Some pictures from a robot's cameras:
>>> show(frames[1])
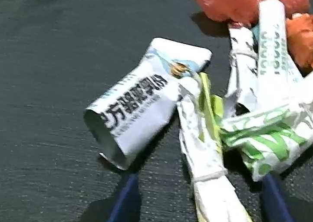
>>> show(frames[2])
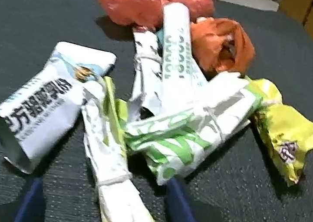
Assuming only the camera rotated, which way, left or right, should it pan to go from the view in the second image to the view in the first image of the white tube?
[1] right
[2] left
2
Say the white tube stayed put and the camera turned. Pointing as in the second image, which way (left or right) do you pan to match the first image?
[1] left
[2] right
1
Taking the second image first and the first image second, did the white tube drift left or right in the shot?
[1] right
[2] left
1
